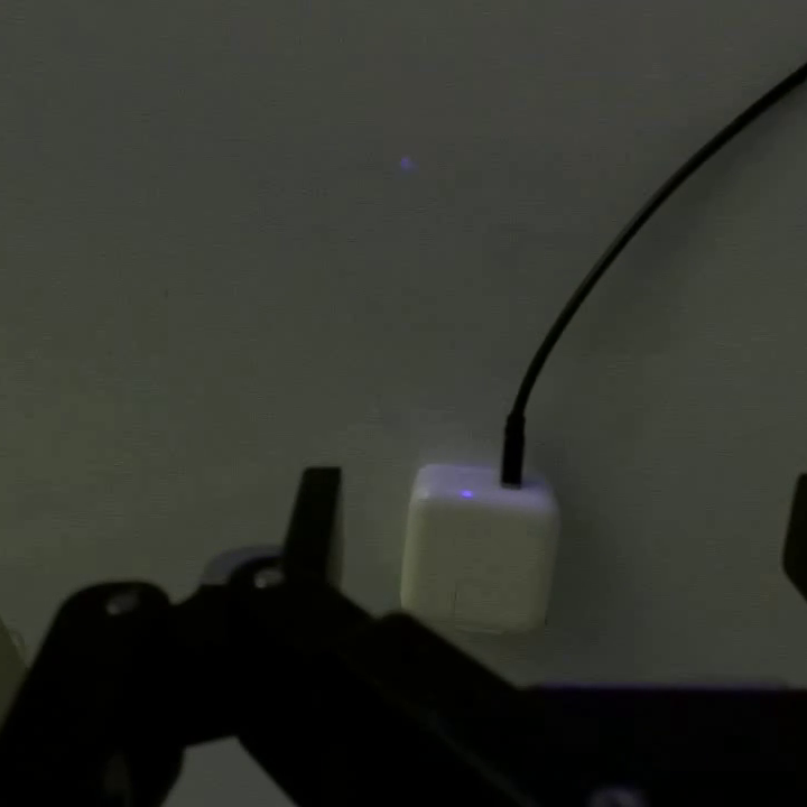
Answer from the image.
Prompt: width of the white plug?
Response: My estimate is 4.4 cm.

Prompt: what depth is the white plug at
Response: Around 24.4 cm.

